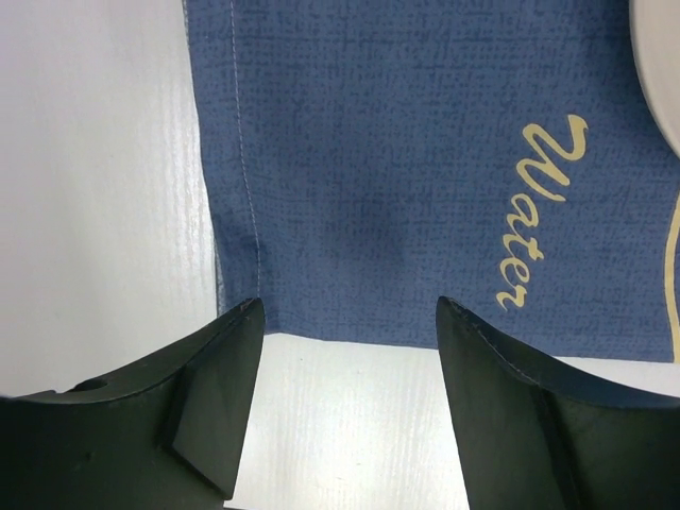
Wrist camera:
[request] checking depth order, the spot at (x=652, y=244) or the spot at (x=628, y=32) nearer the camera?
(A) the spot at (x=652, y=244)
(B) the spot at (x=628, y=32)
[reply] (B) the spot at (x=628, y=32)
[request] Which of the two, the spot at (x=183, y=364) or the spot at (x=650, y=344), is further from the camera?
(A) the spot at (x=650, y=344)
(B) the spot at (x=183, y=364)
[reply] (A) the spot at (x=650, y=344)
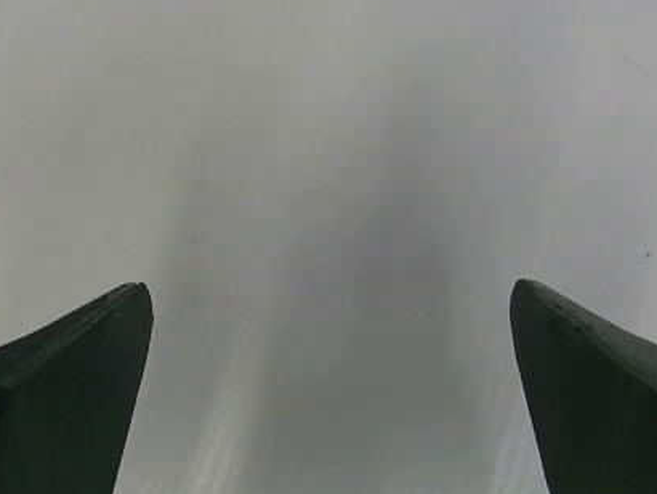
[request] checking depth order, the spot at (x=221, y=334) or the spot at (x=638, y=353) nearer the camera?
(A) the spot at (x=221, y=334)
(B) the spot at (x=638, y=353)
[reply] (B) the spot at (x=638, y=353)
